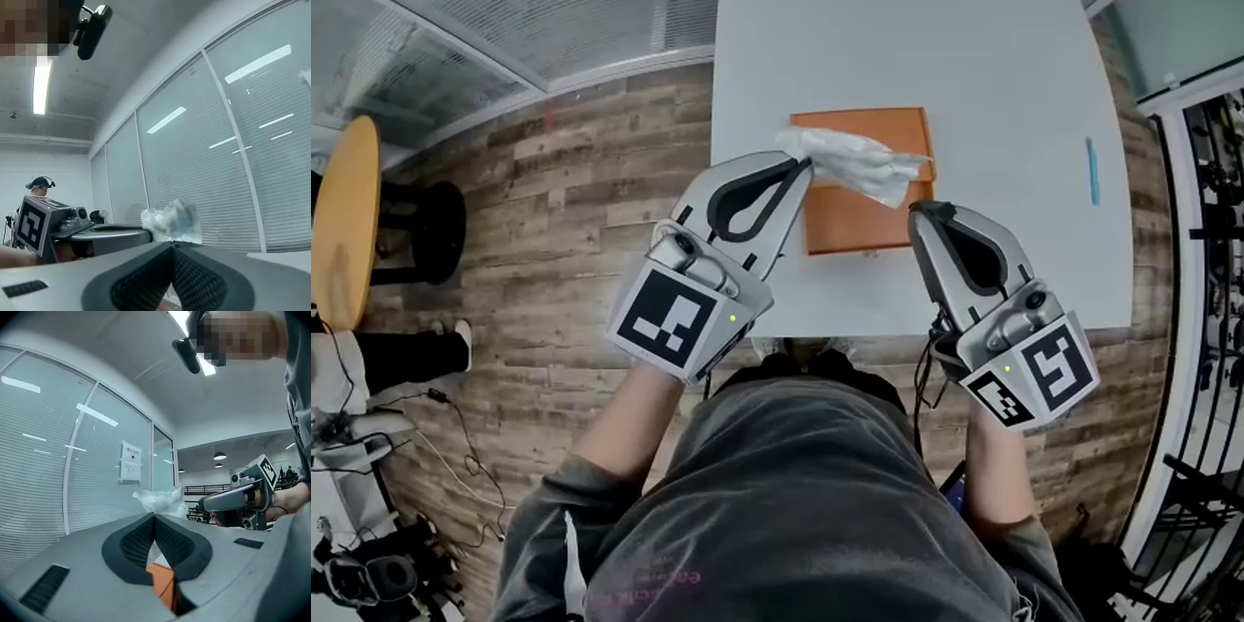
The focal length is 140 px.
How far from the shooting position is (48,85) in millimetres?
1775

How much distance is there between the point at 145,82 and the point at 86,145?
7.845ft

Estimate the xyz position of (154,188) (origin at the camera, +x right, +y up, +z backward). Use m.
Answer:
(-0.018, -0.345, -1.485)

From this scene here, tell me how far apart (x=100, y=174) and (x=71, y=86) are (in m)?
1.990

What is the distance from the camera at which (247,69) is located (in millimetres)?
818

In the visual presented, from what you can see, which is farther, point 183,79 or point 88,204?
point 88,204

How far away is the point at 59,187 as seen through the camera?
3018mm

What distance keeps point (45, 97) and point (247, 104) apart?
2583 millimetres

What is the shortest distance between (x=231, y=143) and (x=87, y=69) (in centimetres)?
290.0

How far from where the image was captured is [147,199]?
155.1 cm

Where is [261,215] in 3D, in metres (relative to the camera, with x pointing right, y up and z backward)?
(0.634, -0.356, -0.679)

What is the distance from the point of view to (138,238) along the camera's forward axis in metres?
0.181

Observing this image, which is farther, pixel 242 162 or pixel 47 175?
pixel 47 175

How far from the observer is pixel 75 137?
3504mm

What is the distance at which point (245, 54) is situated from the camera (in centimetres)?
82.9

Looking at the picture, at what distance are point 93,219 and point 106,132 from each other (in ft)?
5.821

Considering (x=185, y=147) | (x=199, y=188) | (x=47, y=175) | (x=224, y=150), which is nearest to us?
(x=224, y=150)

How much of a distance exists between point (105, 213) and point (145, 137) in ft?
5.990

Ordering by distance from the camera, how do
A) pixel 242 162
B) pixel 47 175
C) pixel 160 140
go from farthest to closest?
1. pixel 47 175
2. pixel 160 140
3. pixel 242 162

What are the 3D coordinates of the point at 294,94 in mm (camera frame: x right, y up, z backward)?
(790, 385, -586)

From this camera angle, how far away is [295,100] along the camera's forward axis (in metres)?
0.584

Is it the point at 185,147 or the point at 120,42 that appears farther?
the point at 120,42

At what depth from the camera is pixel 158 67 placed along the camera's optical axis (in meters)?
1.602
